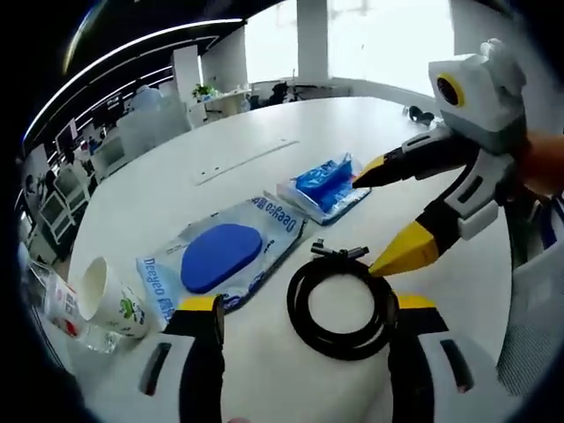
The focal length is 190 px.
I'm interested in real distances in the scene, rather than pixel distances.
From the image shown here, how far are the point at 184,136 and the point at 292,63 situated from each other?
2.89 meters

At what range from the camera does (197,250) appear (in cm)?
20.1

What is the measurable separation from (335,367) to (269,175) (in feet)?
1.04

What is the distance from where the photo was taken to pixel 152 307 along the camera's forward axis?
133mm

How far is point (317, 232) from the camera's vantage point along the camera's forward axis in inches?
9.26

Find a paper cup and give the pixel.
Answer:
[110, 304]

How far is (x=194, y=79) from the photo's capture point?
11.367 feet

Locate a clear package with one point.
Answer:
(277, 224)

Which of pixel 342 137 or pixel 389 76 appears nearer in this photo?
pixel 342 137

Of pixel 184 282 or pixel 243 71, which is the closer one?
pixel 184 282

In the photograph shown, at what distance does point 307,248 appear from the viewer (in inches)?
8.58

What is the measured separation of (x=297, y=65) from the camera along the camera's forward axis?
7.636ft

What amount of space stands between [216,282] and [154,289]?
78mm

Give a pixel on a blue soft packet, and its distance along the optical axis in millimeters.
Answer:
[327, 186], 274 millimeters

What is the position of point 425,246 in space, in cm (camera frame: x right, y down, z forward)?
(7.1, 1.6, 8.7)

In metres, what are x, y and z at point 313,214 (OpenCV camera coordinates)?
(0.018, -0.003, 0.243)

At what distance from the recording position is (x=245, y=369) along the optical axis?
0.12 meters

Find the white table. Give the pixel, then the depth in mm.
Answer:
(264, 132), 543 mm

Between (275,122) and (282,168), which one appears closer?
(282,168)

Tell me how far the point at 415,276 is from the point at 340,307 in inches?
3.83

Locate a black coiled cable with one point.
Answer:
(299, 300)

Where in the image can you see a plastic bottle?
(62, 309)

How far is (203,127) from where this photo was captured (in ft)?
2.37
